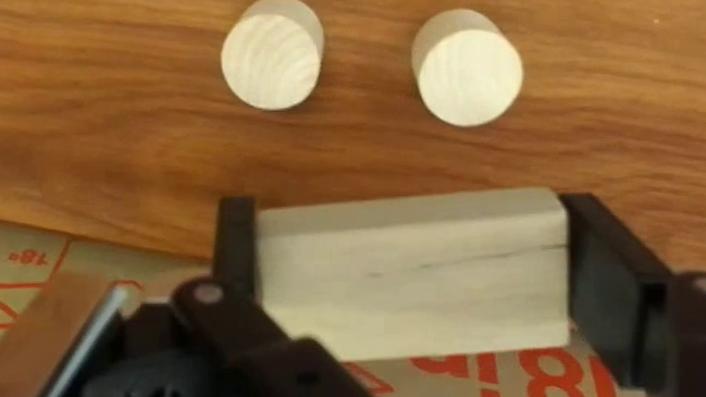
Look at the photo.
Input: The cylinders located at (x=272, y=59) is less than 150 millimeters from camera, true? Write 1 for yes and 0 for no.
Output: 0
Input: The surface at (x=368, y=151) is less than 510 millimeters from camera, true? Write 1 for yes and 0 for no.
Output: 1
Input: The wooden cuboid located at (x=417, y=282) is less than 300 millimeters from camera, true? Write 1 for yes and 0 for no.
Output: 1
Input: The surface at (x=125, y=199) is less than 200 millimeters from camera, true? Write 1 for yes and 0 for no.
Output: 0
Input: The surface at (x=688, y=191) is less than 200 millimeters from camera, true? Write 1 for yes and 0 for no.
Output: 0
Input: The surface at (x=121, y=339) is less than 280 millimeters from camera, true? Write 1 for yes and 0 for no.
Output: 1
